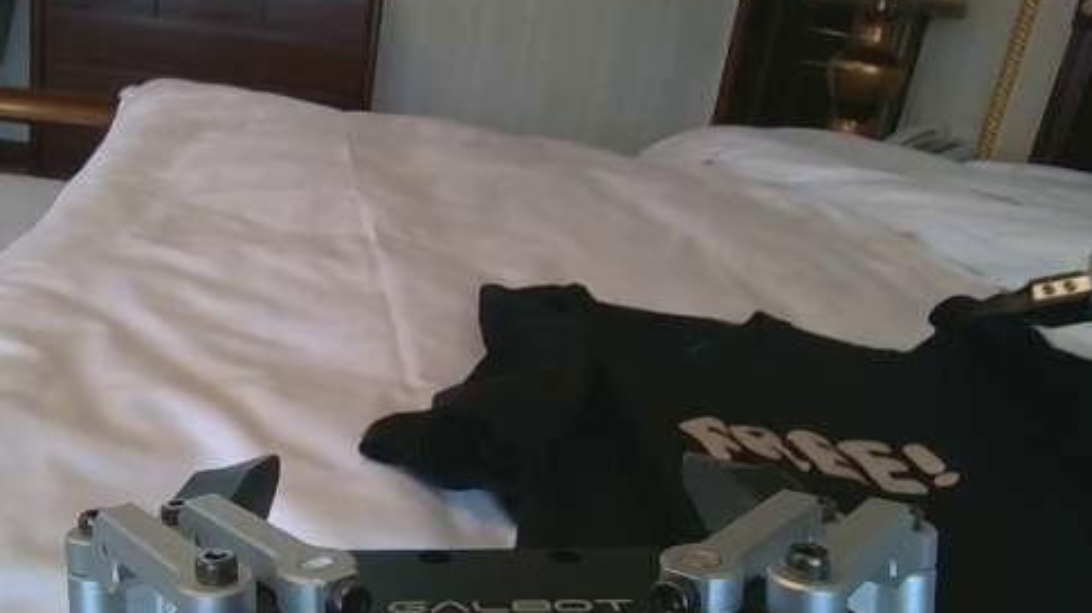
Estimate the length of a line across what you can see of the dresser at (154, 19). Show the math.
True span ≈ 112.8 cm
Edge pixels: (32, 11), (377, 34)
Span in pixels = √((377 - 32)² + (34 - 11)²) = 346 px
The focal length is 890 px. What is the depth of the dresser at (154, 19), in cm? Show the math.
Distance from the camera = focal length × true span / span in pixels = 890 × 112.8 / 346 = 290.2 cm
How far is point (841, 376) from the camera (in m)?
0.674
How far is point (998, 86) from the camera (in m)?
2.381
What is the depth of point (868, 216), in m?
1.289
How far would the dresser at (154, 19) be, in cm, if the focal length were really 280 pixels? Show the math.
Distance from the camera = focal length × true span / span in pixels = 280 × 112.8 / 346 = 91.3 cm
